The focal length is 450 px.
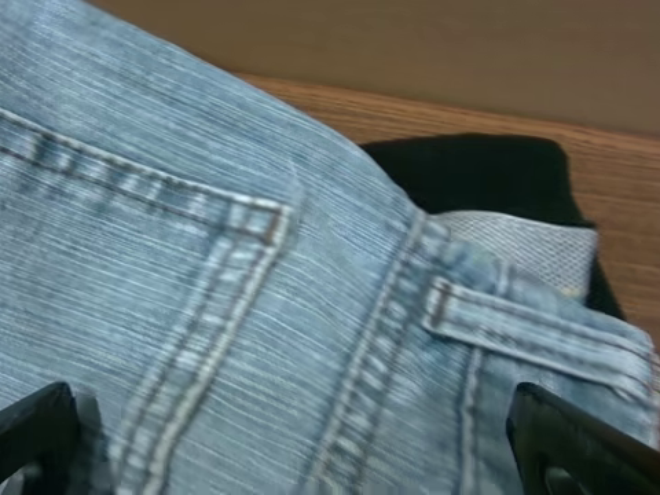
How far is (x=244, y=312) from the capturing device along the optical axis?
0.340 feet

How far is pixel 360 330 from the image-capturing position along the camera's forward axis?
0.353 feet

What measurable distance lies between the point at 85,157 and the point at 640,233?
19.5cm

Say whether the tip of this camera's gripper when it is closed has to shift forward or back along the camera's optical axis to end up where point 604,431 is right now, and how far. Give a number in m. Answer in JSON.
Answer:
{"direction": "back", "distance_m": 0.021}

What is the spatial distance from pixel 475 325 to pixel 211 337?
2.50 inches

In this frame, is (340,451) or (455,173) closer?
(340,451)

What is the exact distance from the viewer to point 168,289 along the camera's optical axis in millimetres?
104

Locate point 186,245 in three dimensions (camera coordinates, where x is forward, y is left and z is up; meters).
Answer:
(0.108, 0.036, 0.000)

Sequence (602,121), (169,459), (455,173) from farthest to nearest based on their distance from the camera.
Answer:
1. (602,121)
2. (455,173)
3. (169,459)

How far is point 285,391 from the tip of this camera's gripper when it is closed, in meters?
0.006

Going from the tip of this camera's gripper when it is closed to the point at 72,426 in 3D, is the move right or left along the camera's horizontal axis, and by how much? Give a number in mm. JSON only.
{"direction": "left", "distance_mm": 46}

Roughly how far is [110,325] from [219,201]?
0.128 feet

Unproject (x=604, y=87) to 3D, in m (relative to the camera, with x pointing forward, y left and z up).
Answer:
(0.189, -0.111, 0.065)

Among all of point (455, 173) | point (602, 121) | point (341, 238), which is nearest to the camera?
point (341, 238)

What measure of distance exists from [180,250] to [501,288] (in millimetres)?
81

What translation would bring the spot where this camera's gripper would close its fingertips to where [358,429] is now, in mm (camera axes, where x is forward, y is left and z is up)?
(6, -14, -7)

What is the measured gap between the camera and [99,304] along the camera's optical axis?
3.99 inches

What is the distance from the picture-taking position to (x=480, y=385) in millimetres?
108

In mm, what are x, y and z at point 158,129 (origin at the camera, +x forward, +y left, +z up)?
(114, 45, 31)

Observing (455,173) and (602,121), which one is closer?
(455,173)

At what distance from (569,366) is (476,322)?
0.024 meters

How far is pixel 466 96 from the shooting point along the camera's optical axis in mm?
205

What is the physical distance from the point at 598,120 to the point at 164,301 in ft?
0.642

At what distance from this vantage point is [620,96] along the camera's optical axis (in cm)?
19.1

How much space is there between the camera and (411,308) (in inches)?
4.41

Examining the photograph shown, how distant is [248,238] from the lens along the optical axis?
4.30 inches

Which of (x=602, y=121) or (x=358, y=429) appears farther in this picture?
(x=602, y=121)
